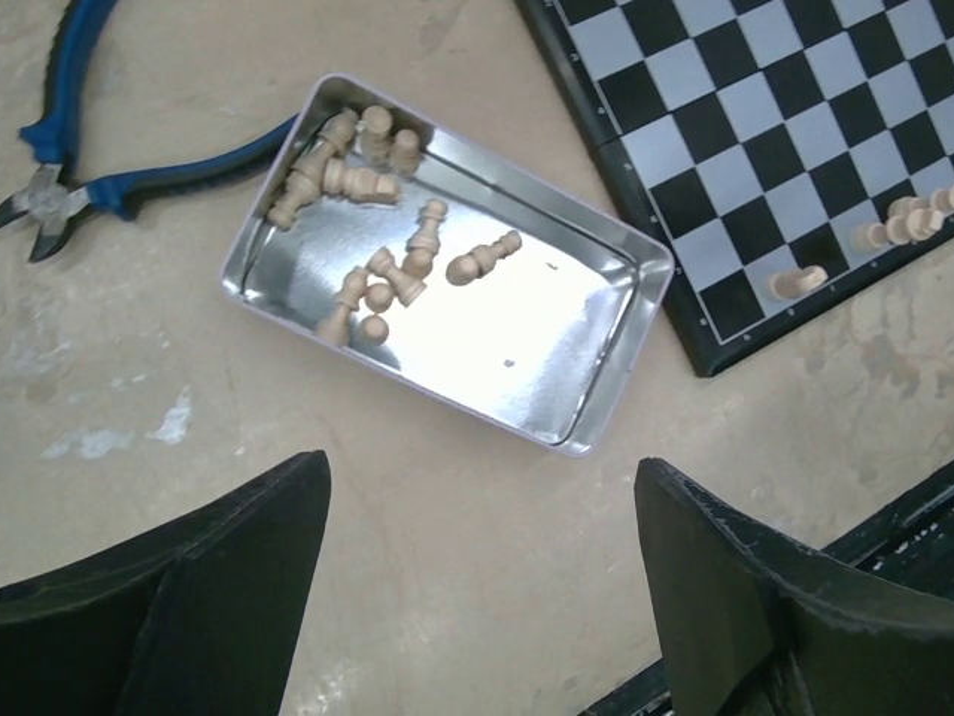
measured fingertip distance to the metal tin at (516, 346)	21 cm
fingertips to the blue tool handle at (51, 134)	28 cm
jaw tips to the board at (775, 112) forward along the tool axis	27 cm
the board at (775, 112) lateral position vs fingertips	right by 16 cm
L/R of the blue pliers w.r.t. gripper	left
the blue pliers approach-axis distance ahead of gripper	17 cm
